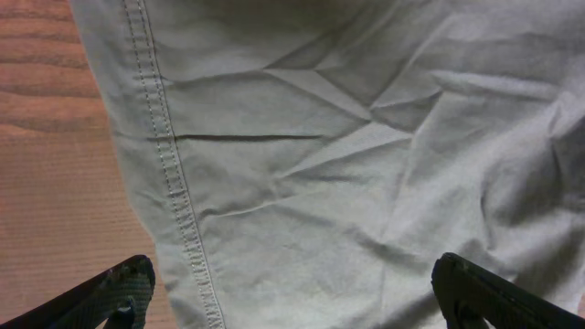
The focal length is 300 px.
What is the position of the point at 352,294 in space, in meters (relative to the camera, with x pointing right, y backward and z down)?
(0.042, -0.219, 0.096)

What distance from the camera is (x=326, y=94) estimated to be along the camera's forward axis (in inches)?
6.98

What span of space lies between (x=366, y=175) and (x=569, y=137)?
14.8 centimetres

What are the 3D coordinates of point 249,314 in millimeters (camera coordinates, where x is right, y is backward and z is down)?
(-34, -213, 108)

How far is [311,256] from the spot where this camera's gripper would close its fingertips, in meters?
0.12

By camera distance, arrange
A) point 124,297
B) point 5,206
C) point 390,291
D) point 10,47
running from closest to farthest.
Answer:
point 124,297
point 10,47
point 5,206
point 390,291

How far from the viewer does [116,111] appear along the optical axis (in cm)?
16.5

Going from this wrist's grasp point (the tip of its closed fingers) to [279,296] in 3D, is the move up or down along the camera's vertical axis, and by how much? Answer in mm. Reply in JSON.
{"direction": "down", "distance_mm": 60}

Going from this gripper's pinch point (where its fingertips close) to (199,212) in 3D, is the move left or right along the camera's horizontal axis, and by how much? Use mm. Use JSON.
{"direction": "left", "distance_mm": 60}

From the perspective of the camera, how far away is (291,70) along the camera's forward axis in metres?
0.17

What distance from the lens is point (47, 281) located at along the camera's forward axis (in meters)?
0.19

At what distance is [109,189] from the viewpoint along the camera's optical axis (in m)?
0.18

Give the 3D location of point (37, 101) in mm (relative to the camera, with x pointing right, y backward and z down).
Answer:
(-140, -159, -34)

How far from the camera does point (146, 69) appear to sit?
0.16 meters

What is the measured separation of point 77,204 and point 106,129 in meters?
0.05

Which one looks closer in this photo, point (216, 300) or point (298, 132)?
point (298, 132)

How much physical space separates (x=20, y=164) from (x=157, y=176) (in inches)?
2.93

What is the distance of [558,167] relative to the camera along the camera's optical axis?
212mm

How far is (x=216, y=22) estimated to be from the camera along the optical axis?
0.522ft

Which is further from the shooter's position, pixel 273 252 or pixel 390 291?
pixel 390 291

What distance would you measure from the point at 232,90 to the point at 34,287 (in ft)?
0.59

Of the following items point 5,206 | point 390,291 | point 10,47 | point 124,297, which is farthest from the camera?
point 390,291

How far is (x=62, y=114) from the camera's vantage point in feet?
0.53

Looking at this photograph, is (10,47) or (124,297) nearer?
(124,297)

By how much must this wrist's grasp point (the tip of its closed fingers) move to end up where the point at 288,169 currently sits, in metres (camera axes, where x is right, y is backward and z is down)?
(-0.004, -0.092, -0.031)

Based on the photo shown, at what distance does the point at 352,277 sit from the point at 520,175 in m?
0.14

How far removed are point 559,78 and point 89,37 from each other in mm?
284
